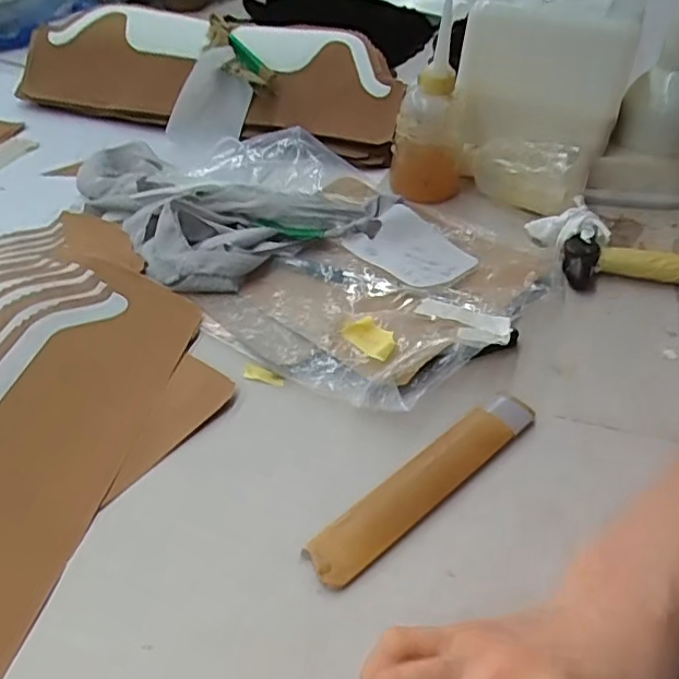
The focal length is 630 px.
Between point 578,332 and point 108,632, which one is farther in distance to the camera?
point 578,332

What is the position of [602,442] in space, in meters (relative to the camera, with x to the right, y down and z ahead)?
(0.165, 0.065, 0.393)

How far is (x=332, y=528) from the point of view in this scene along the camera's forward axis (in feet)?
1.104

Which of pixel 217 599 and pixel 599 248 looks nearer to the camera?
pixel 217 599

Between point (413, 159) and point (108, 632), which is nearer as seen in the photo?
point (108, 632)

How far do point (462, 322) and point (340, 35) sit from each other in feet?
1.321

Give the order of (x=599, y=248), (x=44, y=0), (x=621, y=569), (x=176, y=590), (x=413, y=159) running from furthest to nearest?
(x=44, y=0) → (x=413, y=159) → (x=599, y=248) → (x=176, y=590) → (x=621, y=569)

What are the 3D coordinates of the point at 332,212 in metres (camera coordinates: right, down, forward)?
(-0.006, -0.110, 0.544)

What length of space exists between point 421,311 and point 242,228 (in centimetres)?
17.1

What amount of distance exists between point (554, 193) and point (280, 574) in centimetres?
42.5

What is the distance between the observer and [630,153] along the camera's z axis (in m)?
0.596

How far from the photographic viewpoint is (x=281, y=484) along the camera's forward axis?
1.174 feet

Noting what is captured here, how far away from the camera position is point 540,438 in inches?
15.40

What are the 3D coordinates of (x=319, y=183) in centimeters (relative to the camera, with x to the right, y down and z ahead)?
(-1.9, -14.7, 59.3)

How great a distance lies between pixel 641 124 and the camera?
22.92 inches

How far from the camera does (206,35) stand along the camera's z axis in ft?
2.275

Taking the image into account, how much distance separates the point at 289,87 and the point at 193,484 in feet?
1.529

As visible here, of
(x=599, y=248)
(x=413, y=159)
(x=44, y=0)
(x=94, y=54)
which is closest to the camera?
(x=599, y=248)

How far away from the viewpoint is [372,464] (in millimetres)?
368

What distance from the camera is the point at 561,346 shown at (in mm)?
452

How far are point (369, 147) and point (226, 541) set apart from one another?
0.435 metres

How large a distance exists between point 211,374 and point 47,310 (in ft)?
0.406

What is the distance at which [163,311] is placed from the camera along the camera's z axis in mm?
464
